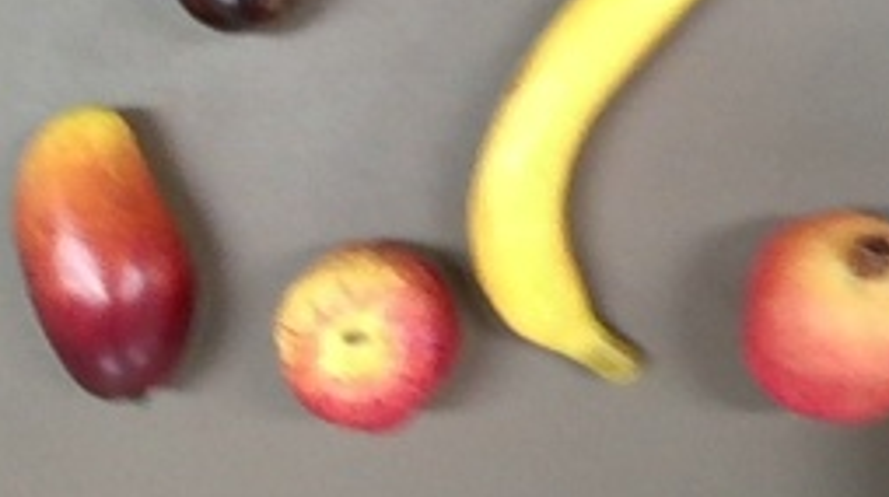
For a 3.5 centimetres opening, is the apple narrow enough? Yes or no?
No.

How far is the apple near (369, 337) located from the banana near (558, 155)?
10.2 centimetres.

